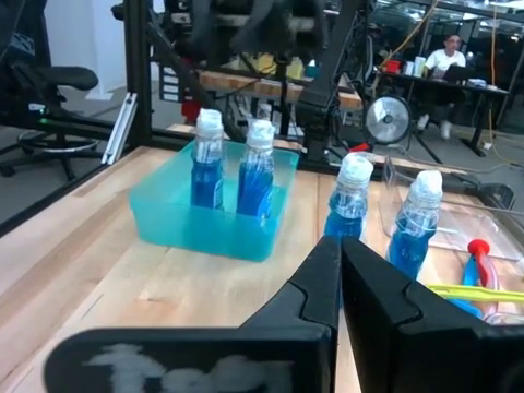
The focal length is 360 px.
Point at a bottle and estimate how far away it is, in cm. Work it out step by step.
Pixel: (417, 216)
Edges: (397, 213), (436, 229)
Size in the image = √((436 − 397)² + (229 − 213)²) = 42 px
Actual size ≈ 3.9 cm
Depth = focal length × actual size ÷ size in the image = 360 × 3.9 ÷ 42 = 33.4 cm
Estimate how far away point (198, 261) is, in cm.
43.1
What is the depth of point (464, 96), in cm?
419.9
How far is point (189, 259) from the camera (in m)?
0.433
